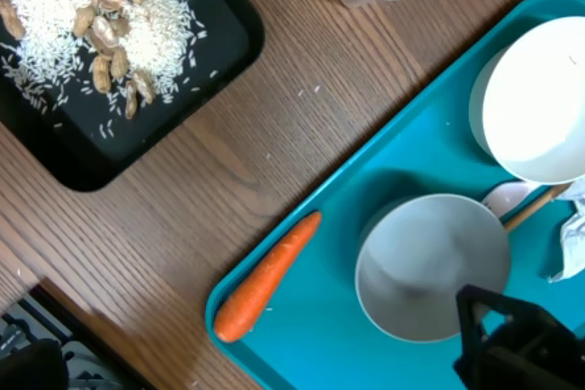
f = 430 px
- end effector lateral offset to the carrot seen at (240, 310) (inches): 1.0 left
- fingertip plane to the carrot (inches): 8.5
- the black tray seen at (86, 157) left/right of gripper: left
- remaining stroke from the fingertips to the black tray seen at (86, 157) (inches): 10.1
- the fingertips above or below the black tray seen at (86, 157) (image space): below
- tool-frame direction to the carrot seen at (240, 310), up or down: down
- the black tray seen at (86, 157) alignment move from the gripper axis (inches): 5.8 left and 1.6 down
